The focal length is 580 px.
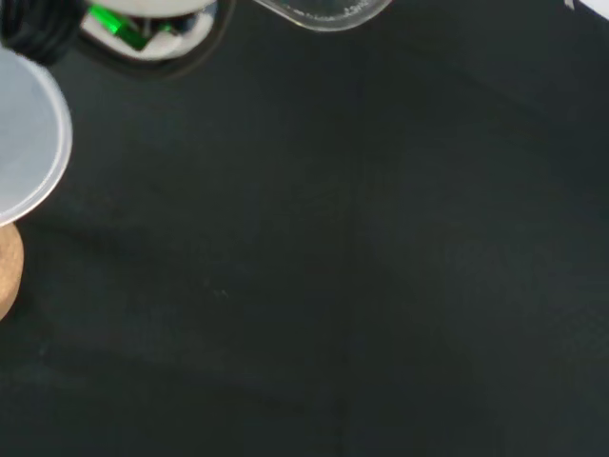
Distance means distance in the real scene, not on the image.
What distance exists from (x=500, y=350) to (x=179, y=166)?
0.312 meters

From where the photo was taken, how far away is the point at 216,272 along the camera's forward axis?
1.337 feet

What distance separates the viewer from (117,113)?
42.9cm

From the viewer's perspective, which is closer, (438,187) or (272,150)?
(272,150)

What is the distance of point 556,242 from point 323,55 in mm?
312

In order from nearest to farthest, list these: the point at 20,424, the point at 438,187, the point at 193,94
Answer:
the point at 20,424 → the point at 193,94 → the point at 438,187

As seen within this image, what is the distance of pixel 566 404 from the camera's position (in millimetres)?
513

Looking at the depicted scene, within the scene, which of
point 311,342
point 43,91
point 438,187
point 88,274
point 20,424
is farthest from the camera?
point 438,187

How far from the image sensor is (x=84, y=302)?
1.165ft

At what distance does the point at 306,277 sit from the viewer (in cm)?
44.3

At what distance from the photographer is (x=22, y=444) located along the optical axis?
0.307 meters

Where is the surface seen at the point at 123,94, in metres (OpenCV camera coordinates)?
(-0.138, -0.101, 0.439)

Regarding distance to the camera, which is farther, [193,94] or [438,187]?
[438,187]

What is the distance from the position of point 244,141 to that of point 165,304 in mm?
160

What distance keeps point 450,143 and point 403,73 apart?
9.2 cm

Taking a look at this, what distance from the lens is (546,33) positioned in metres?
0.845

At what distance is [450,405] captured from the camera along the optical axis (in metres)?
0.452

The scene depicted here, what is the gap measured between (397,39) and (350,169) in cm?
21.5

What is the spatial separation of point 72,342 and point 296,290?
159 millimetres

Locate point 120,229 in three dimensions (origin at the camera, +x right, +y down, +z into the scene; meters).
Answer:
(-0.124, 0.000, 0.388)

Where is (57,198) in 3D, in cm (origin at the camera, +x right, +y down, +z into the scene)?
(-16.0, -2.0, 37.7)

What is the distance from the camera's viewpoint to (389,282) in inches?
18.96

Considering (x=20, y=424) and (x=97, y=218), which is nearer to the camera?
(x=20, y=424)
